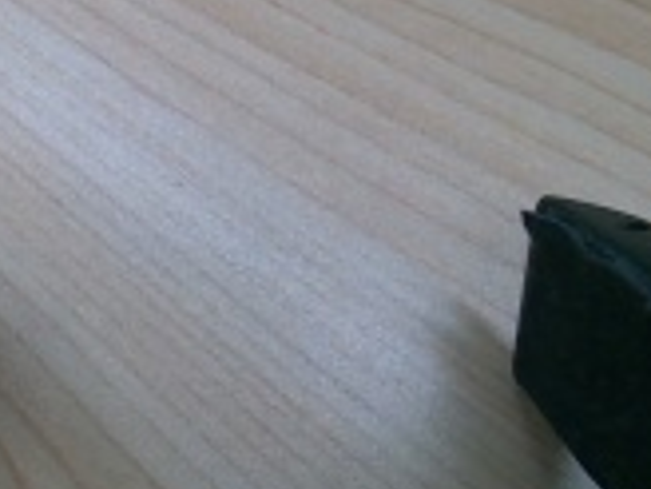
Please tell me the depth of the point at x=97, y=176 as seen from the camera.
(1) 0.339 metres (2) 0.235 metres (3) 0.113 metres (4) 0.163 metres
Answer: (3)
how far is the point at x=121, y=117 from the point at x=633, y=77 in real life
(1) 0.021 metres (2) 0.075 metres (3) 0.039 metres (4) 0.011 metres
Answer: (2)
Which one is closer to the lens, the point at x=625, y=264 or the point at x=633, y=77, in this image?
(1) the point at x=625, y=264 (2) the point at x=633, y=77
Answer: (1)
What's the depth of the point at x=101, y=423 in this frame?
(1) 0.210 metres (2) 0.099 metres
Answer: (2)
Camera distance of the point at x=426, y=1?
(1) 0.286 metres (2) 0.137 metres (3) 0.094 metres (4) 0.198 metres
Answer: (2)
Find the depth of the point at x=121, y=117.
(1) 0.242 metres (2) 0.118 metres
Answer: (2)
